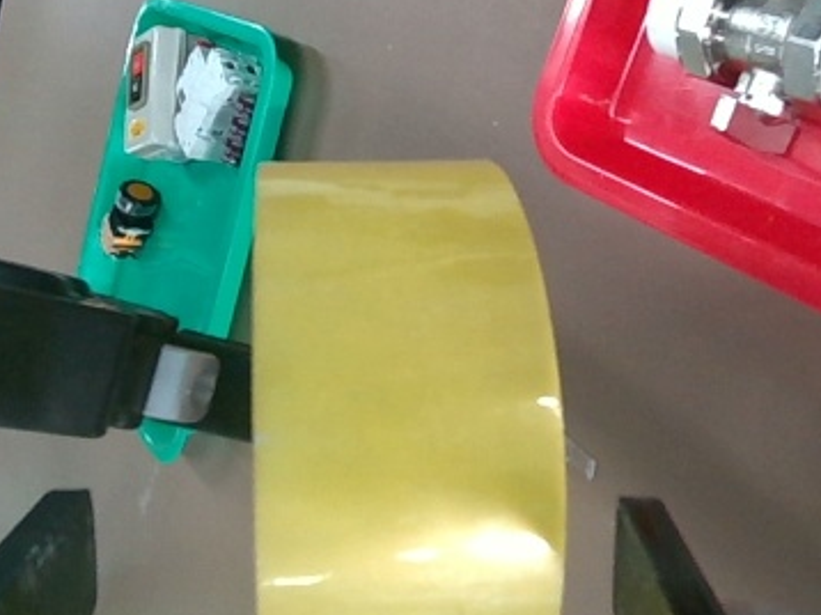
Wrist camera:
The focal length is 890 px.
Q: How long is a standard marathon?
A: A standard marathon is about 42.2 kilometres long.
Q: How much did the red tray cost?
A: I can't tell the red tray's price from a photo.
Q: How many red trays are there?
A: One.
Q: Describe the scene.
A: A wide yellow roll, which looks like tape, fills the middle of the view above a brownish-grey surface. A green tray with small electrical-looking parts is at the upper left, and a red tray with shiny metal fittings is at the upper right. Dark gripper parts show at the lower edges.
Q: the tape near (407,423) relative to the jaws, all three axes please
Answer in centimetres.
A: 0.8 cm right, 3.6 cm up, 4.5 cm back.
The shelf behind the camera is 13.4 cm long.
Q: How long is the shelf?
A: The shelf is 13.4 cm long.
